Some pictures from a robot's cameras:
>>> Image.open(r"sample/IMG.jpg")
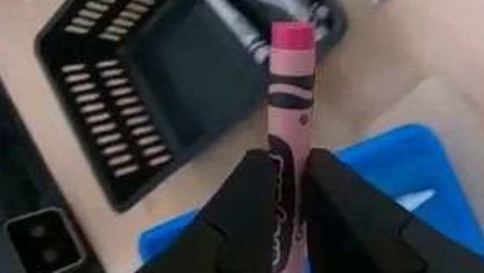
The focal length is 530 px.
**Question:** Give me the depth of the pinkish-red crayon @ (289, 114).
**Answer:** 10.3 cm.

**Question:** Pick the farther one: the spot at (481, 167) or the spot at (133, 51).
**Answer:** The spot at (133, 51).

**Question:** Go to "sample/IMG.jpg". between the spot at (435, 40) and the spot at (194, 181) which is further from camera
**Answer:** The spot at (194, 181).

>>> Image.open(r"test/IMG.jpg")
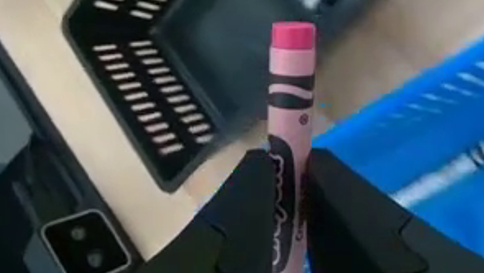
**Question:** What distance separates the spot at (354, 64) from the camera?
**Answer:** 24.1 cm.

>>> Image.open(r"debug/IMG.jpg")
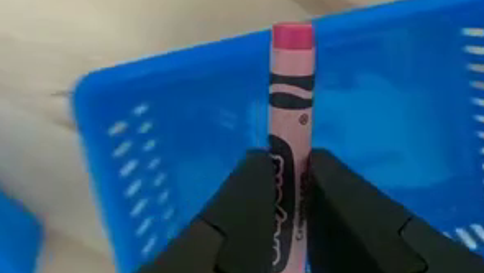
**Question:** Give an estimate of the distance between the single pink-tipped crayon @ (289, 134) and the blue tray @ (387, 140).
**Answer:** 12.8 cm.

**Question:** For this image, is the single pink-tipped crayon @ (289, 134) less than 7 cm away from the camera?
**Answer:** Nope.

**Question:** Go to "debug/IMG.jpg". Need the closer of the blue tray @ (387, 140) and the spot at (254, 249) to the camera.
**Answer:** The spot at (254, 249).

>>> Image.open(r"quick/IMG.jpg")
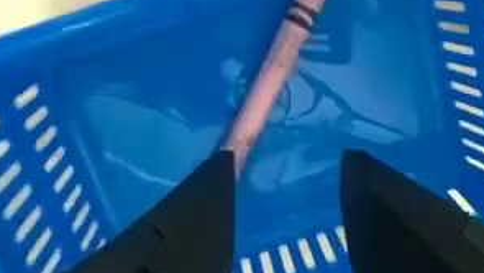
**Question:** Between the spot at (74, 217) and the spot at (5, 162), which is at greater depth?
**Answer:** The spot at (74, 217).

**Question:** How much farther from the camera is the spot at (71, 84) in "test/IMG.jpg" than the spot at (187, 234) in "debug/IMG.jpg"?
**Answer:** 28.0 cm.

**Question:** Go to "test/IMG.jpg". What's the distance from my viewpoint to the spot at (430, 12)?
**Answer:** 22.0 cm.

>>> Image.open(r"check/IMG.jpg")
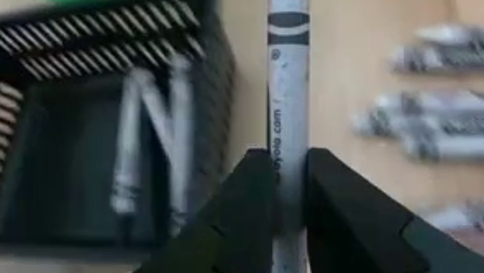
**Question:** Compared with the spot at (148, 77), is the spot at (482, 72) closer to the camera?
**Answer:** Yep.

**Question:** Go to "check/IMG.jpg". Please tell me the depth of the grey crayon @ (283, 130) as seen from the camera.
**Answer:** 10.1 cm.

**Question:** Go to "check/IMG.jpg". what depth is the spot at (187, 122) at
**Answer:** 22.5 cm.

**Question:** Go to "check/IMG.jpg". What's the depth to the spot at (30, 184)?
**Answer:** 27.3 cm.

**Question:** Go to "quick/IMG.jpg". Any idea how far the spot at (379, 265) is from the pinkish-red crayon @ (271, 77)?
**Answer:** 8.9 cm.

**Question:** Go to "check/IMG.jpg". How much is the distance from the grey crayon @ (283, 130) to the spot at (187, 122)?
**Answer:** 12.7 cm.

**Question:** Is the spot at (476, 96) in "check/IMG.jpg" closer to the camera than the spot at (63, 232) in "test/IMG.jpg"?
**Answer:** Yep.

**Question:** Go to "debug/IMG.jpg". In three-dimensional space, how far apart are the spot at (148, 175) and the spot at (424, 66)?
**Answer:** 11.4 cm.

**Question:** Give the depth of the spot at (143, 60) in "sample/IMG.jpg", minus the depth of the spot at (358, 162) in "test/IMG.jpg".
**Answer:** 9.6 cm.

